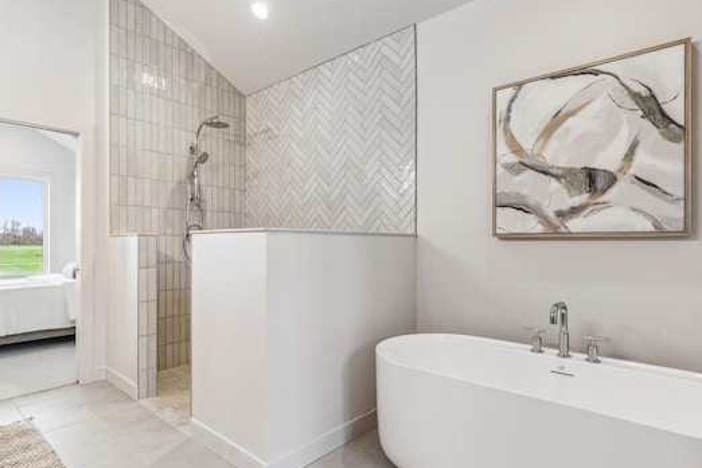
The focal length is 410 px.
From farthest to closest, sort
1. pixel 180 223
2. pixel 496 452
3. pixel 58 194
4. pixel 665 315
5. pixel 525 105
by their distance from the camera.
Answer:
pixel 58 194 → pixel 180 223 → pixel 525 105 → pixel 665 315 → pixel 496 452

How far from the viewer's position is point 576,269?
2.18 meters

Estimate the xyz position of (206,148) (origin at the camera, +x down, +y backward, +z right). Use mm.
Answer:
(-819, -3864, -1388)

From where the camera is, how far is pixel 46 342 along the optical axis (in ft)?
14.3

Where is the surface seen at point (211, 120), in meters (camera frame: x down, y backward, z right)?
(-1.03, -3.64, -1.26)

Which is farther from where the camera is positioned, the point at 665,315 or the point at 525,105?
the point at 525,105

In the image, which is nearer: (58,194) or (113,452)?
(113,452)

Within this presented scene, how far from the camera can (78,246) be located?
3171mm

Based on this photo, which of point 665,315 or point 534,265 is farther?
point 534,265

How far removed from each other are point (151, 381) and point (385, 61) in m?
2.91

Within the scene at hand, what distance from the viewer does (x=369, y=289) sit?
2.46 meters

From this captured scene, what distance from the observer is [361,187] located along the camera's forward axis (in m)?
3.14

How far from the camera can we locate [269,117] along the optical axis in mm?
3907

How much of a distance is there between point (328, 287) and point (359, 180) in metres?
1.18

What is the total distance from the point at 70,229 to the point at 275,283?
531 cm

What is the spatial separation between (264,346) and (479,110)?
187 cm

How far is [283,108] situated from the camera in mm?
3767

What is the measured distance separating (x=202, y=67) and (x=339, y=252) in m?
2.65

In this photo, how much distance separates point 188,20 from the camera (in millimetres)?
3476

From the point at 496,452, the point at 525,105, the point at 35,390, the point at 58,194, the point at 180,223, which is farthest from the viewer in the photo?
the point at 58,194

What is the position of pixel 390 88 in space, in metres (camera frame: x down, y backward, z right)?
(-1.06, -2.96, 0.29)

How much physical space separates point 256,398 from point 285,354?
250 mm

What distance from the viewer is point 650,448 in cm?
122
